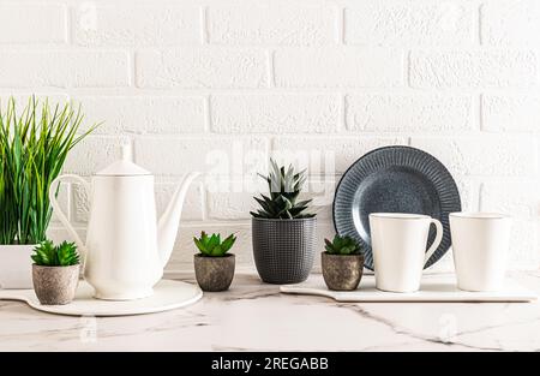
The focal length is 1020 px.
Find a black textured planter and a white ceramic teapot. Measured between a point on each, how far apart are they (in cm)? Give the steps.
Black textured planter: pixel (283, 249), depth ≈ 151.9 cm
White ceramic teapot: pixel (124, 230), depth ≈ 139.7 cm
Offset across the image ≈ 22.3 cm
Depth offset = 151.9 - 139.7 = 12.2 cm
Total distance = sqrt(offset across the image^2 + depth offset^2) = sqrt(22.3^2 + 12.2^2) = 25.4 cm
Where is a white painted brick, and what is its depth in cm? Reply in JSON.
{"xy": [203, 155], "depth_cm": 164.3}
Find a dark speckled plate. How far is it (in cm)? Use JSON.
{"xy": [395, 194], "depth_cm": 162.6}
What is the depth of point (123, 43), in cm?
162.9
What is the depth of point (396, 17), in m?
1.644
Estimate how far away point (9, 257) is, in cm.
147.9
